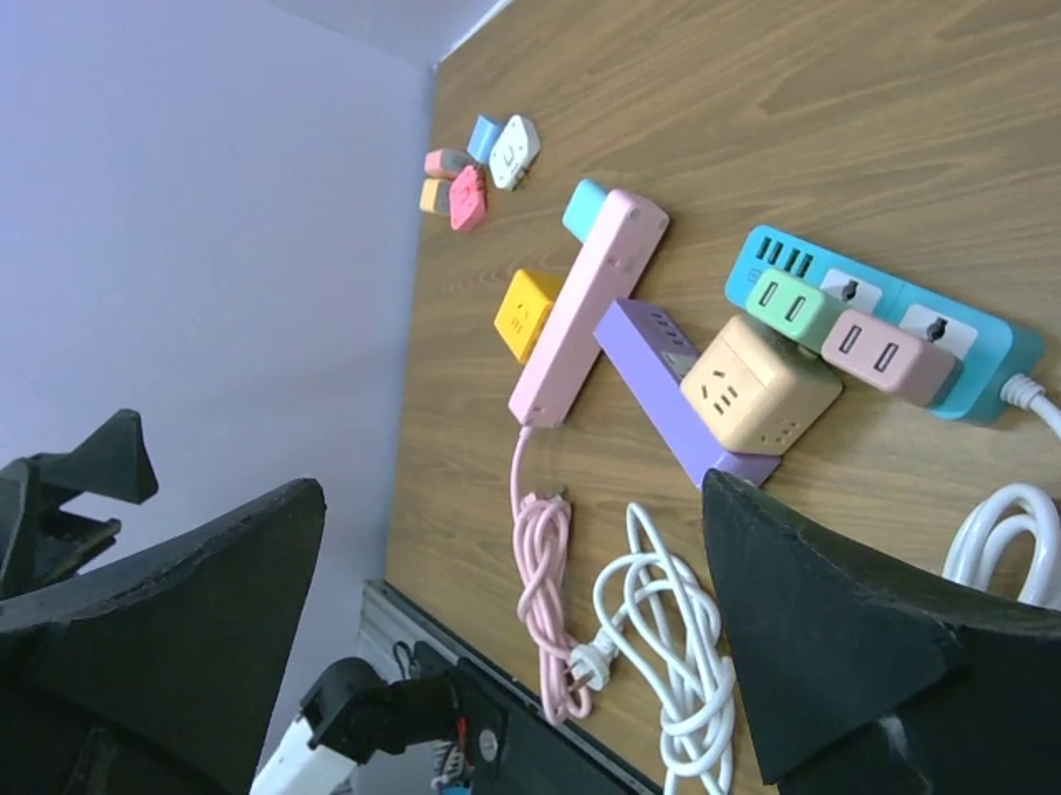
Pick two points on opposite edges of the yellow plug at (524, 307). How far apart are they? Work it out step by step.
Physical size ≈ 6.6 cm
Opposite edges: (508, 345), (541, 272)
Size in the image = √((541 - 508)² + (345 - 272)²) = 80 px
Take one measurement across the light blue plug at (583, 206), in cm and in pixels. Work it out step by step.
Physical size ≈ 4.1 cm
Opposite edges: (571, 233), (596, 182)
Size in the image = √((596 - 571)² + (233 - 182)²) = 57 px
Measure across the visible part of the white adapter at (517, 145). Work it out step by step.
Physical size ≈ 7.2 cm
Opposite edges: (494, 181), (532, 123)
Size in the image = √((532 - 494)² + (181 - 123)²) = 69 px
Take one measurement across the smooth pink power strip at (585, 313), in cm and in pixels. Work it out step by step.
Physical size ≈ 20.0 cm
Opposite edges: (529, 426), (642, 200)
Size in the image = √((642 - 529)² + (426 - 200)²) = 253 px
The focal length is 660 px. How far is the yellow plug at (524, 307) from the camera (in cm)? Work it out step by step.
Depth = focal length · physical size / size in the image = 660 · 6.6 / 80 = 54.5 cm
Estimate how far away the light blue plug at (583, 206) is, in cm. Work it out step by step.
Depth = focal length · physical size / size in the image = 660 · 4.1 / 57 = 47.5 cm
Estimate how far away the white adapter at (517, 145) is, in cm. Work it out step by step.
Depth = focal length · physical size / size in the image = 660 · 7.2 / 69 = 68.9 cm
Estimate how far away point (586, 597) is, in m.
0.53
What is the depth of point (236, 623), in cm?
10.6
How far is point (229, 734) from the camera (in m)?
0.10
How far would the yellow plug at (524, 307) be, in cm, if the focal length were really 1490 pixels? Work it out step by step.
Depth = focal length · physical size / size in the image = 1490 · 6.6 / 80 = 122.9 cm
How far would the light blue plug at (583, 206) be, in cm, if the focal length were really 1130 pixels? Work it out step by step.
Depth = focal length · physical size / size in the image = 1130 · 4.1 / 57 = 81.3 cm
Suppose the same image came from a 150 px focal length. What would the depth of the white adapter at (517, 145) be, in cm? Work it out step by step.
Depth = focal length · physical size / size in the image = 150 · 7.2 / 69 = 15.7 cm
